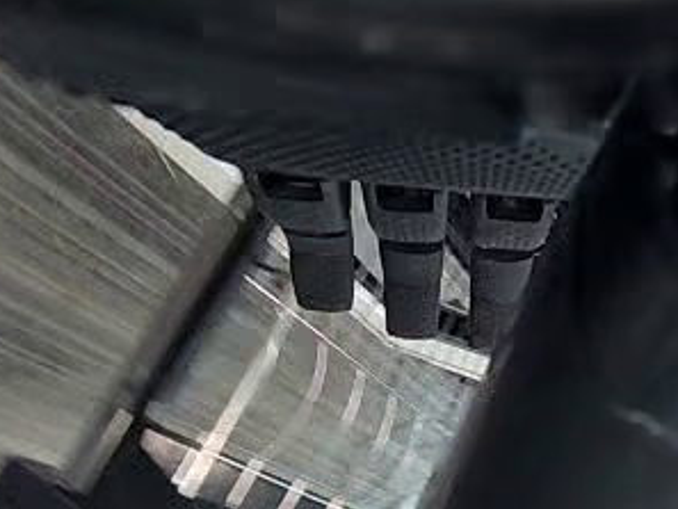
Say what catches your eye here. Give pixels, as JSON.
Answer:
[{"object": "rack", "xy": [259, 446]}]

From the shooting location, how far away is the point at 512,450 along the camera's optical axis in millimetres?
57

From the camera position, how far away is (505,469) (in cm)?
5.8

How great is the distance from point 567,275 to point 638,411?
0.51 inches

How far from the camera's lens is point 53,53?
6.5cm

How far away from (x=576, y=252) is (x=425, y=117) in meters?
0.02

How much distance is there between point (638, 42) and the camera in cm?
4.8

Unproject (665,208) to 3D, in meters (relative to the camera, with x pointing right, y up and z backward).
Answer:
(0.024, 0.004, -0.049)

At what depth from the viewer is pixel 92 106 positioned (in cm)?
77.4

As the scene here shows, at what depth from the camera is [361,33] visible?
0.175 ft

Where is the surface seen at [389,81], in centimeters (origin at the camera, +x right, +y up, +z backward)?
(0.4, 1.3, -5.7)

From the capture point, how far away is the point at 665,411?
0.05 metres

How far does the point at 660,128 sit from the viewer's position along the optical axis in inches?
2.07

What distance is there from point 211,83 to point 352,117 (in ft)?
0.04

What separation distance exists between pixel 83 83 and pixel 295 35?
23mm
